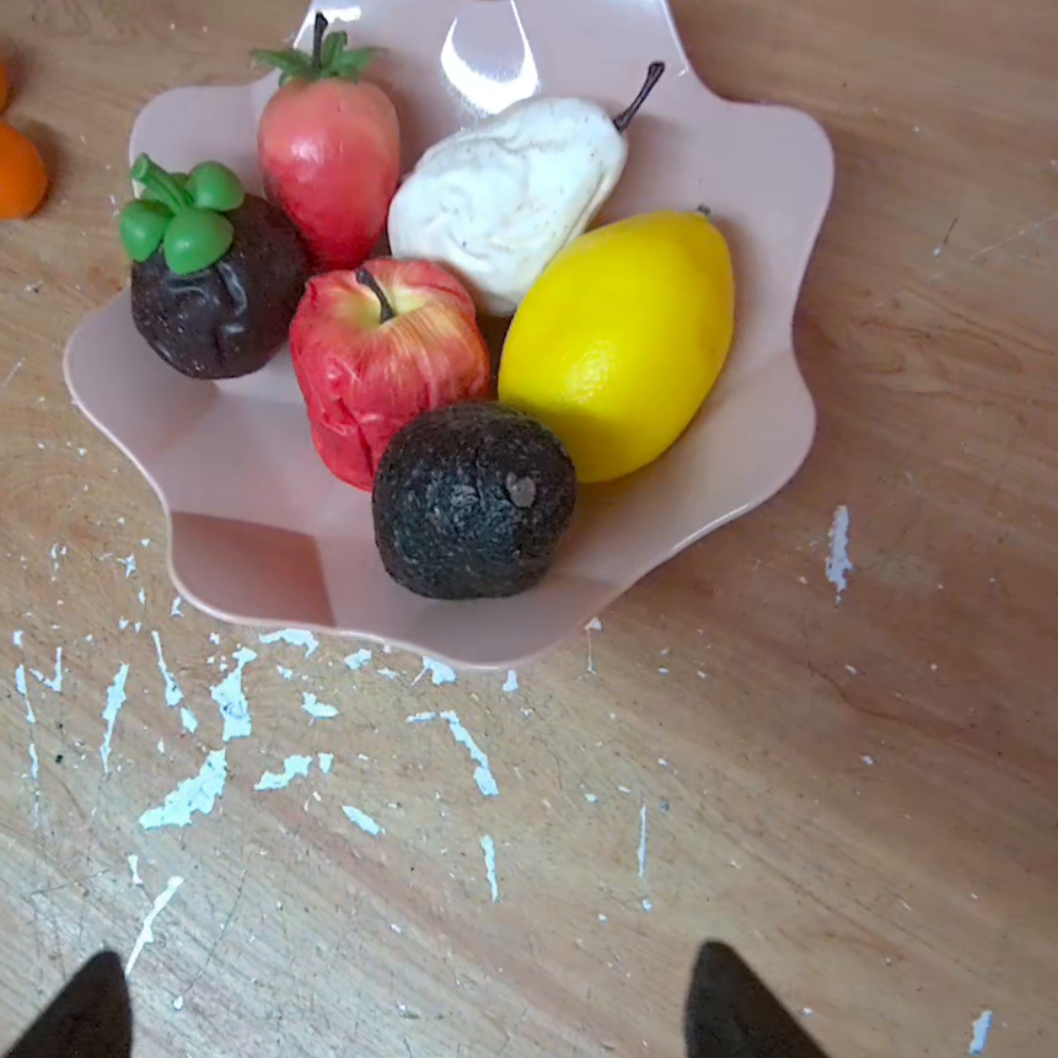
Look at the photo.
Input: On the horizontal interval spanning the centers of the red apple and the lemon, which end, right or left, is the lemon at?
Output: Right.
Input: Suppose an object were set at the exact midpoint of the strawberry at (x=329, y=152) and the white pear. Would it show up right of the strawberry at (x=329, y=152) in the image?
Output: Yes.
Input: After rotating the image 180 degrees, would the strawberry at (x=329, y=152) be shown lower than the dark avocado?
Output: Yes.
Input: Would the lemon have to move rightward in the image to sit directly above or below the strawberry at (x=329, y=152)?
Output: No.
